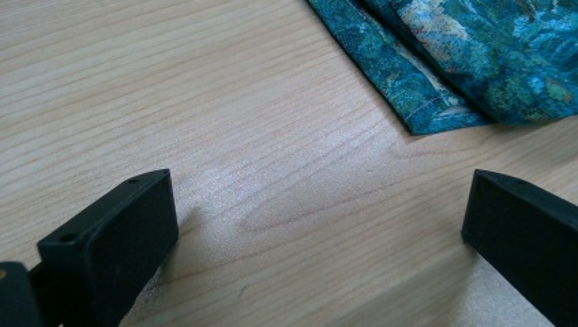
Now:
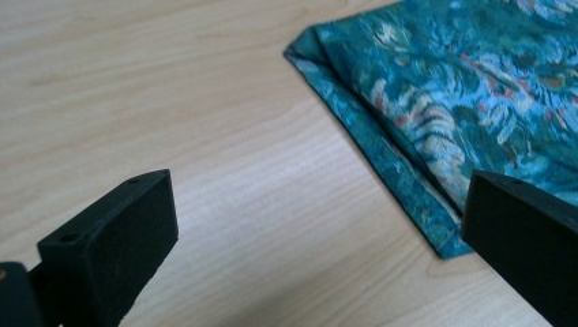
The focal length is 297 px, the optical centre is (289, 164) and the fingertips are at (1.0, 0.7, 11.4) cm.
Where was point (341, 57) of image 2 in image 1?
out of view
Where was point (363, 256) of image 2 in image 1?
[304, 130]
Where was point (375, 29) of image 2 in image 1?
out of view
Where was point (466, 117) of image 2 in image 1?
out of view
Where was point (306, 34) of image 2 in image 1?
out of view
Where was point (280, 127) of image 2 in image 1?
out of view
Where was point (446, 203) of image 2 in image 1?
[426, 69]
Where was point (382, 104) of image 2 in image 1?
out of view
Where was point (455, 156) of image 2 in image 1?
out of view
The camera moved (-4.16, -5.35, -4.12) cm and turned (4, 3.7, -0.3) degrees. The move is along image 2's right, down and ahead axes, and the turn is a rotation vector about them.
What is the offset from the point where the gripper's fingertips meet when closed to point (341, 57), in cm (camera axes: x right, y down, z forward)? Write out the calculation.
In image 1: out of view, so can't triangulate
Depth ~ 20.0 cm
Right of the camera = (x - centre x) * depth / focal length = (341 - 289) * 20.0 / 297 = 3.5 cm
Down from the camera = (y - centre y) * depth / focal length = (57 - 164) * 20.0 / 297 = -7.2 cm
Offset = (right, down, depth) - fingertips = (3.5, -7.2, 20.0) - (1.0, 0.7, 11.4) = (2.5, -7.9, 8.6) cm
Between the fingers? no
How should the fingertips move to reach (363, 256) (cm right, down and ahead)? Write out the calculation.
In image 1: (304, 130)
Lens distortion: small
With the camera's turn undone = (304, 130) rotated by (-4, -3.7, 0.3) degrees = (285, 151)
Shift in y = 151 - 256 = -105 px
Pixels from centre = 151 - 164 = -13 px
Depth = (focal length * move down - pixels from centre * move ahead) / shift = (297 * (-5.35) - (-13) * (-4.12)) / (-105) = (-1588.95 - 53.56) / (-105) = -1642.51 / (-105) = 15.6 cm
Right of the camera = (x - centre x) * depth / focal length = (363 - 289) * 15.6 / 297 = 3.9 cm
Down from the camera = (y - centre y) * depth / focal length = (256 - 164) * 15.6 / 297 = 4.8 cm
Offset = (right, down, depth) - fingertips = (3.9, 4.8, 15.6) - (1.0, 0.7, 11.4) = (2.9, 4.1, 4.2) cm
Between the fingers? no
